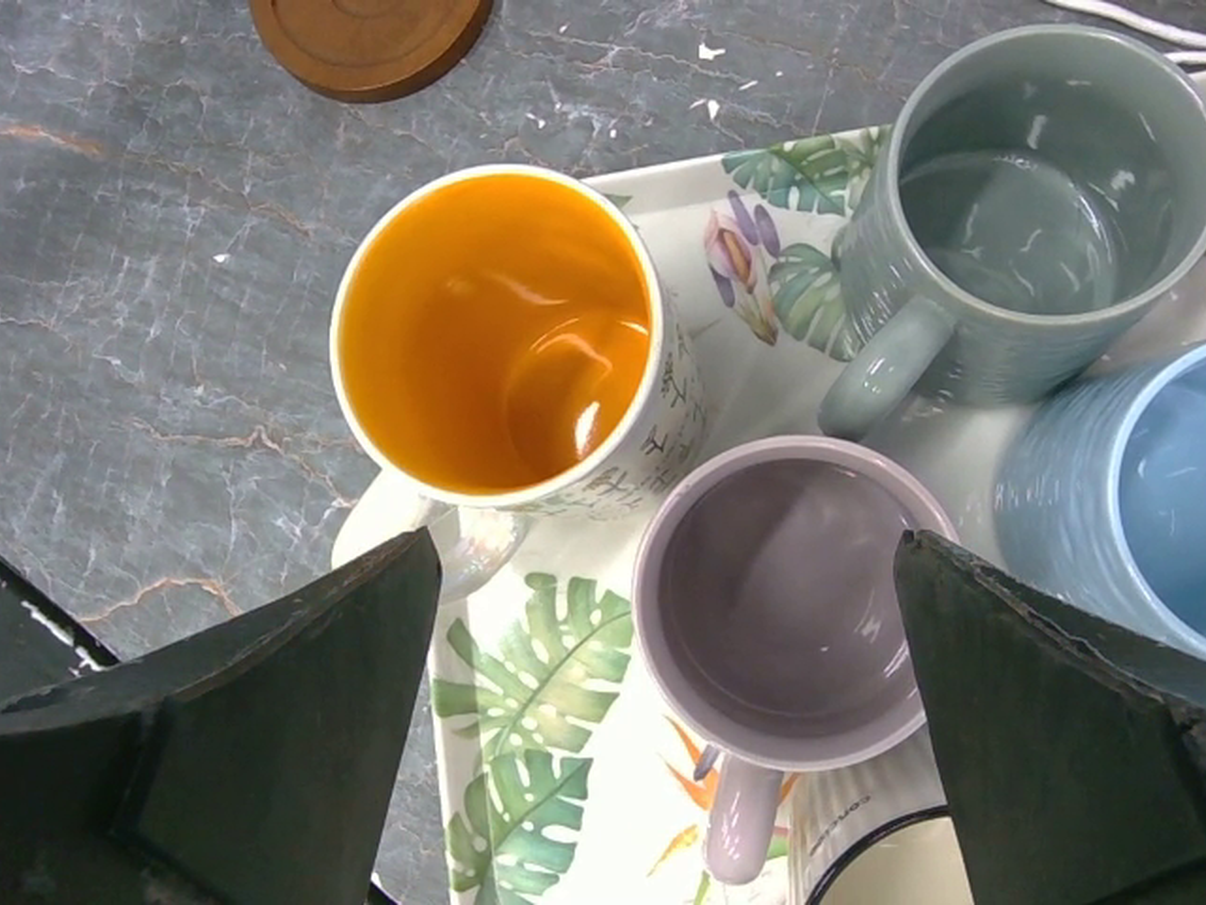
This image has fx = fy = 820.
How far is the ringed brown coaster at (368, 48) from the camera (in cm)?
36.8
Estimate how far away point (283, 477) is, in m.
0.338
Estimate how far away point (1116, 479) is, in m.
0.211
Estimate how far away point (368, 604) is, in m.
0.115
